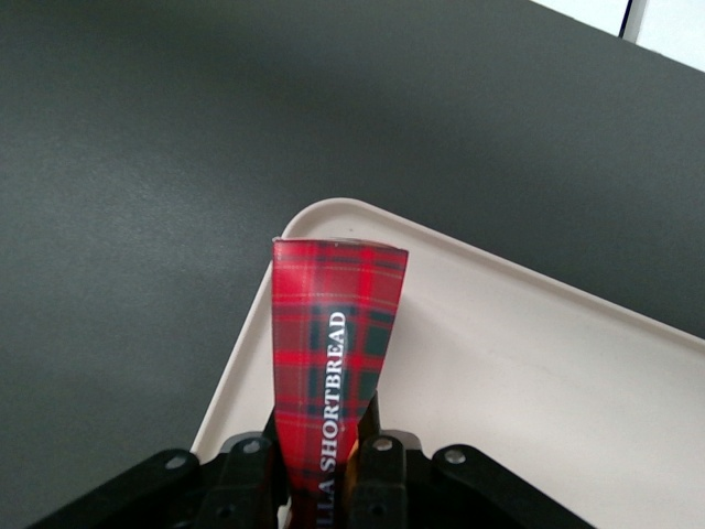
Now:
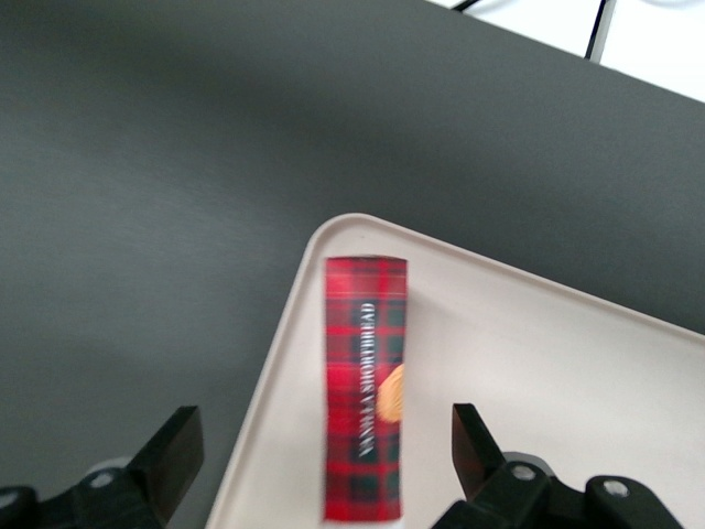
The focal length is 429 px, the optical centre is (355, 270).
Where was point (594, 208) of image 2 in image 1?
[633, 209]
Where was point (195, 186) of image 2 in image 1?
[145, 158]
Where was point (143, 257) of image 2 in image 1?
[71, 242]
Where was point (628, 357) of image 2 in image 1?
[679, 393]
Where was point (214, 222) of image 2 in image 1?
[165, 202]
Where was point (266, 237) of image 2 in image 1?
[230, 224]
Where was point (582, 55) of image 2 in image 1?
[615, 34]
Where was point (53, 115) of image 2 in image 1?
out of view
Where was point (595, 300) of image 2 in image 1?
[638, 319]
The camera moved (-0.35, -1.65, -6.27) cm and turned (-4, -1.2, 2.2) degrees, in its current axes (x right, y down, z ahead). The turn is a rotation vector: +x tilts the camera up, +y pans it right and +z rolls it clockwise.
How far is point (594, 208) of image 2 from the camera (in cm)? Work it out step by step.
Same point in image 1: (633, 209)
Lens distortion: small
Corrected for the turn = (633, 209) rotated by (4, 1.2, -2.2) degrees = (647, 166)
Disparity in x = 647 - 594 = 53 px
Pixels from centre = 647 - 355 = 292 px
Depth = (focal length · move right - pixels from centre · move ahead) / disparity = (429 · (-0.35) - 292 · (-6.27)) / 53 = (-150.15 - (-1830.84)) / 53 = 1680.69 / 53 = 31.7 cm
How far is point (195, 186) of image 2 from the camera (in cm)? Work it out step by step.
Same point in image 1: (145, 158)
Lens distortion: small
Corrected for the turn = (145, 158) rotated by (4, 1.2, -2.2) degrees = (147, 135)
Disparity in y = 135 - 186 = -51 px
Pixels from centre = 135 - 270 = -135 px
Depth = (focal length · move down - pixels from centre · move ahead) / disparity = (429 · (-1.65) - (-135) · (-6.27)) / (-51) = (-707.85 - 846.45) / (-51) = -1554.3 / (-51) = 30.5 cm
